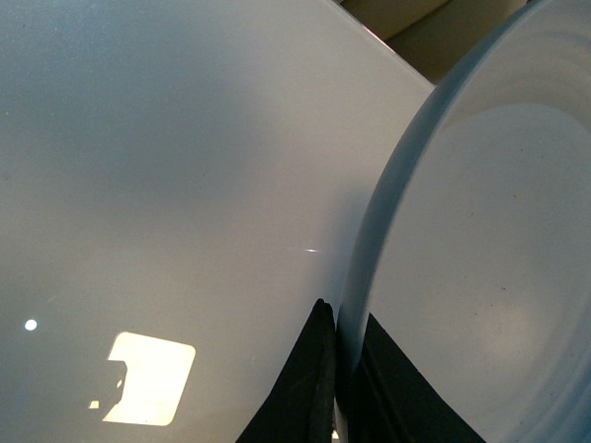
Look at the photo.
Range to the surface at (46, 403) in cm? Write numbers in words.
thirty centimetres
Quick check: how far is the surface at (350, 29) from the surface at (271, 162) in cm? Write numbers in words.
twenty-two centimetres
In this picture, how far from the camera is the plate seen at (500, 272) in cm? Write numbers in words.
fourteen centimetres
